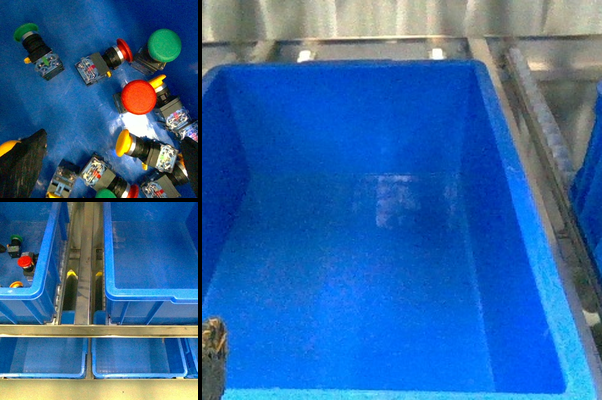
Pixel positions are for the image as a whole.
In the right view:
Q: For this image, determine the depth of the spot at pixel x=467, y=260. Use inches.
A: Approximately 23.9 inches
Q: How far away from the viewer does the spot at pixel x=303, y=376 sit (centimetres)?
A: Approximately 46.7 centimetres
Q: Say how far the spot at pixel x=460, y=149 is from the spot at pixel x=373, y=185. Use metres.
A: Approximately 0.141 metres
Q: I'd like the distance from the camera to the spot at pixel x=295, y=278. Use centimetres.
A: Approximately 57.9 centimetres
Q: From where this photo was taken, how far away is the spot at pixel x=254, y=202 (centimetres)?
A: Approximately 69.9 centimetres
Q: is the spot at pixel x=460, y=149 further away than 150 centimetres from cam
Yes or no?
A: No
